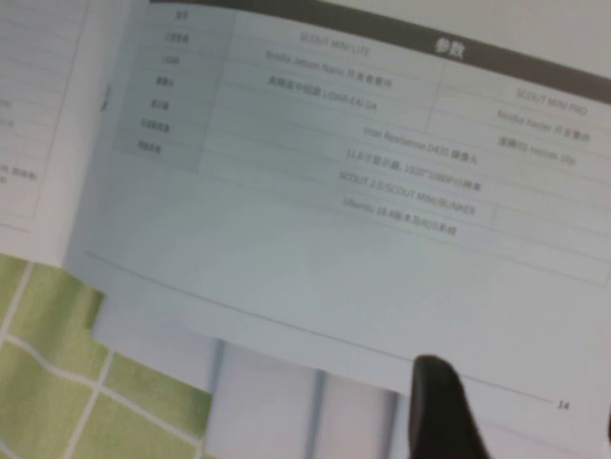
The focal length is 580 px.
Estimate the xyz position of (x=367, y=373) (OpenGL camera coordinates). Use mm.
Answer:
(22, -46, -202)

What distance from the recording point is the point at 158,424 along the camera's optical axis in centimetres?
22.2

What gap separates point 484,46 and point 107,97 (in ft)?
0.44

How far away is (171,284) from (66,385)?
6.4 centimetres

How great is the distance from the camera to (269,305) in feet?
0.67

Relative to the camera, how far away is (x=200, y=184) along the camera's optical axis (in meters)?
0.21

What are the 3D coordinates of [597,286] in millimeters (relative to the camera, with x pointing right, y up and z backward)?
(96, -15, -192)

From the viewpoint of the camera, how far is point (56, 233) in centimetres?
22.5

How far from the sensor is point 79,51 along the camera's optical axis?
8.63 inches

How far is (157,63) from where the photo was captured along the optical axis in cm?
21.2

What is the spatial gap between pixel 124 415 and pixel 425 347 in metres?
0.12

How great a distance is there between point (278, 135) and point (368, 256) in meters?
0.05

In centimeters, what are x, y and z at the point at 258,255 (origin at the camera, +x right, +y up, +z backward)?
(-1.6, -0.5, -20.5)

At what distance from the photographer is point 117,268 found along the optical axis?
21.6cm

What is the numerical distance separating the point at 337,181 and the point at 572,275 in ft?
0.28

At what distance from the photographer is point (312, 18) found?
201mm

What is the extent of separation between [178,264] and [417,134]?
0.10 meters

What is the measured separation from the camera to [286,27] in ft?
0.67
